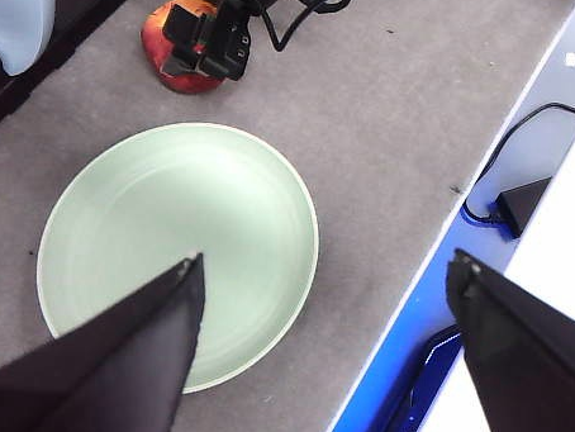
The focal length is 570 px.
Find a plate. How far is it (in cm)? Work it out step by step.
Position in the image: (181, 190)
Edge pixels: (62, 196), (304, 300)
Size in the image = √((304 − 62)² + (300 − 196)²) = 263 px
True size ≈ 19.6 cm
Distance = focal length × true size / size in the image = 570 × 19.6 / 263 = 42.5 cm
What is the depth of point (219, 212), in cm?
44.6
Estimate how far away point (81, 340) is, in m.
0.090
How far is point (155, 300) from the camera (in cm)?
10.4
